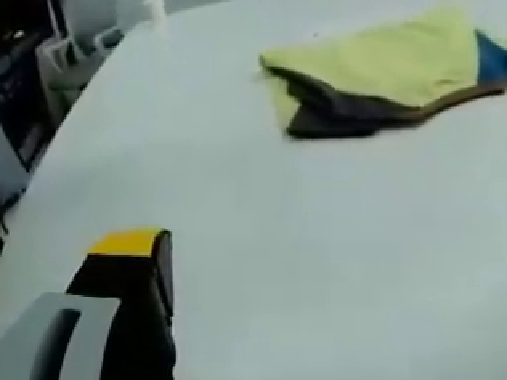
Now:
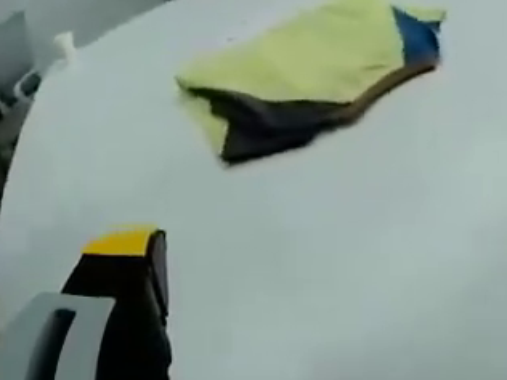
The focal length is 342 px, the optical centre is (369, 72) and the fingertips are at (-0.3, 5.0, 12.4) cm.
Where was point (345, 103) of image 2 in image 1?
[414, 107]
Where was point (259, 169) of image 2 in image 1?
[321, 150]
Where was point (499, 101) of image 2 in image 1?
out of view
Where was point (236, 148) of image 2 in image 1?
[304, 126]
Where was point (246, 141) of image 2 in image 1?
[314, 122]
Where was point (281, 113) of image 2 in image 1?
[352, 104]
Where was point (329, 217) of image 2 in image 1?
[375, 203]
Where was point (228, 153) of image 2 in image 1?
[295, 128]
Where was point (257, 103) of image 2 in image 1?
[331, 91]
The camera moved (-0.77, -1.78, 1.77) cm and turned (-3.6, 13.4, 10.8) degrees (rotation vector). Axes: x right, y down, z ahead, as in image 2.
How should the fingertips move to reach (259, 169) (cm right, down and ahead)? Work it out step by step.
Same point in image 1: (321, 150)
Lens distortion: too large to triangulate
Depth by eye ≈ 28.4 cm
Right of the camera ≈ -9.8 cm
Down from the camera ≈ 8.6 cm
Offset = (right, down, depth) − fingertips = (-9.8, 8.6, 28.4) − (-0.3, 5.0, 12.4) = (-9.5, 3.6, 16.0) cm
If I closed now, would that point be between the fingertips? no
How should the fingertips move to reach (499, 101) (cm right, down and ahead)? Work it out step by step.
Same point in image 1: out of view, so can't triangulate
Depth by eye ≈ 31.4 cm
Right of the camera ≈ 12.7 cm
Down from the camera ≈ 2.9 cm
Offset = (right, down, depth) − fingertips = (12.7, 2.9, 31.4) − (-0.3, 5.0, 12.4) = (13.0, -2.1, 19.0) cm
If I closed now, would that point be between the fingertips? no
